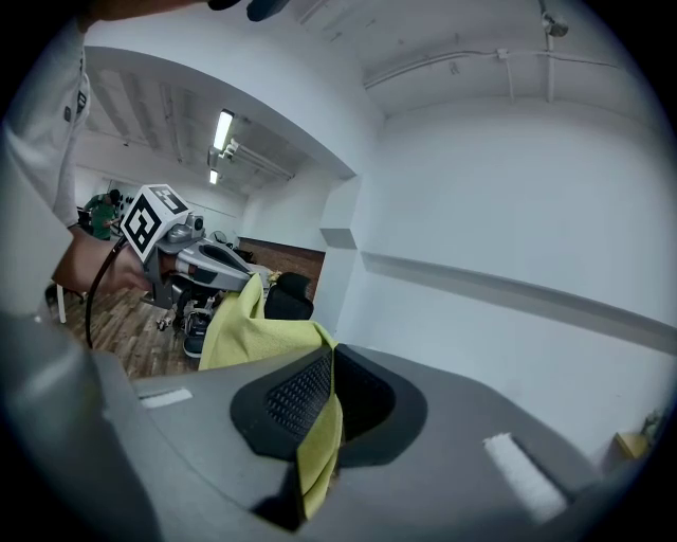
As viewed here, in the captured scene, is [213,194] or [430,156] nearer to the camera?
[430,156]

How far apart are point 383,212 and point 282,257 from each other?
2.034 meters

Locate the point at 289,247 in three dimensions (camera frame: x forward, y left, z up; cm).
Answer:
(266.6, 83.1, 34.6)

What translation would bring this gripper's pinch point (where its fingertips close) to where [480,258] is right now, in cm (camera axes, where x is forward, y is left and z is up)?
(64.3, -84.3, 10.3)

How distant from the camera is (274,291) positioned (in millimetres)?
1361

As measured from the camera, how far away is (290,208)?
2.648 m

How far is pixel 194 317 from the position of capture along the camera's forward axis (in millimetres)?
1467

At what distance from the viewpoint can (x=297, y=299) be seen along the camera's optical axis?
4.036 feet

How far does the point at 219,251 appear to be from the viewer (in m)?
0.223

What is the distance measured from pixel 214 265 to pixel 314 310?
4.889 ft

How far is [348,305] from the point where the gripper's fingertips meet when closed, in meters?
1.331

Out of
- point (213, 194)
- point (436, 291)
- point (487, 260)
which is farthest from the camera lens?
point (213, 194)

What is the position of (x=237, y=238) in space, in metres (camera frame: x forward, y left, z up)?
(5.584, 3.903, 1.114)

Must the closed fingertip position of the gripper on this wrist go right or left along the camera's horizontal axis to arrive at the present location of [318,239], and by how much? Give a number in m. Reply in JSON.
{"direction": "left", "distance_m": 0.222}

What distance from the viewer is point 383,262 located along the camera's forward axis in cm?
138.6

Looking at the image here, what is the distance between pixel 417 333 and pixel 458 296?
397mm

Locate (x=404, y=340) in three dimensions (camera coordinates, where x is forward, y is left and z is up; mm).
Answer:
(1115, -515, -563)

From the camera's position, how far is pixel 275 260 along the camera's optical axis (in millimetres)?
2953

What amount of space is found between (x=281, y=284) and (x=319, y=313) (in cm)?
49.1

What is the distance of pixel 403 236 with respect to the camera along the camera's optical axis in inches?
44.40

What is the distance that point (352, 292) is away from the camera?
1.408m

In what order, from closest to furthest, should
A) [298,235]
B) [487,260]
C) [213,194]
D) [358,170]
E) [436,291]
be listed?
[487,260] < [436,291] < [358,170] < [298,235] < [213,194]

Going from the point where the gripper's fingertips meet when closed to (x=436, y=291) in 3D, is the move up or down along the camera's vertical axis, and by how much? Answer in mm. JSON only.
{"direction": "down", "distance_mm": 122}

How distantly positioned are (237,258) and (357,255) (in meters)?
1.189

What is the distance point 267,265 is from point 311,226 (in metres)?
1.678

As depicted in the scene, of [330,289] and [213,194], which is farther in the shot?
[213,194]

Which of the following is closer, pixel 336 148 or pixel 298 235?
pixel 336 148
